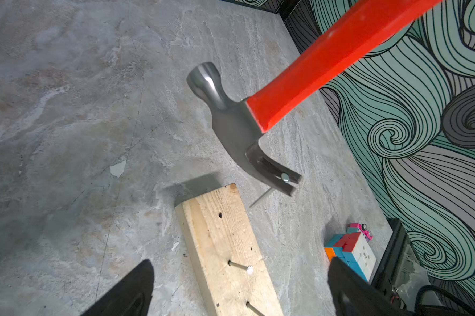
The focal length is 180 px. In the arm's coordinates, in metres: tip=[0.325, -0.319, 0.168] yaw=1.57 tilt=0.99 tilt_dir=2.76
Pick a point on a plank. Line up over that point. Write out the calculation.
Plank: at (212, 215)
Spot straight below the gripper: (177, 255)
Error right in the picture ≈ 0.028 m
Error up in the picture ≈ 0.042 m
Picture right, in the arm's axes = (cos(yaw), sin(yaw)) = (cos(1.57), sin(1.57)) = (0.001, 1.000)
Picture up, in the arm's axes = (-sin(yaw), cos(yaw)) = (-1.000, 0.001)
Move = error right × picture right + error up × picture up = 0.028 × (0.001, 1.000) + 0.042 × (-1.000, 0.001) = (-0.042, 0.028) m
New position = tip + move = (0.325, -0.319) + (-0.042, 0.028) = (0.283, -0.291) m
Length of the move = √((-0.042)² + 0.028²) = 0.050 m
Lined up before moving (within 0.02 m)? 0.050 ≥ 0.02, so no
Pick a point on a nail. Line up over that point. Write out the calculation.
Nail: at (248, 268)
Spot straight below the gripper: (177, 255)
Error right in the picture ≈ 0.066 m
Error up in the picture ≈ -0.012 m
Picture right, in the arm's axes = (cos(yaw), sin(yaw)) = (cos(1.57), sin(1.57)) = (0.001, 1.000)
Picture up, in the arm's axes = (-sin(yaw), cos(yaw)) = (-1.000, 0.001)
Move = error right × picture right + error up × picture up = 0.066 × (0.001, 1.000) + (-0.012) × (-1.000, 0.001) = (0.012, 0.066) m
New position = tip + move = (0.325, -0.319) + (0.012, 0.066) = (0.337, -0.253) m
Length of the move = √(0.012² + 0.066²) = 0.067 m
Lined up before moving (within 0.02 m)? 0.067 ≥ 0.02, so no
